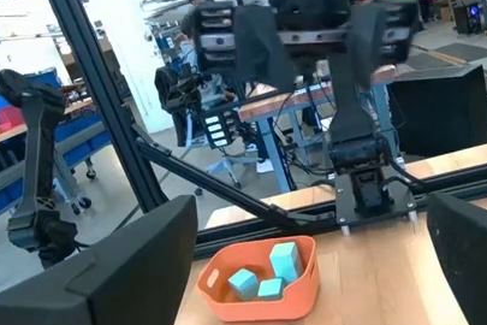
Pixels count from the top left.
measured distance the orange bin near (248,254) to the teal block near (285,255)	7.9 centimeters.
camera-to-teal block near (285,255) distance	49.8 centimeters.
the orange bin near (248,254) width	10.7 centimeters.
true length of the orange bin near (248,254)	15.9 centimeters.
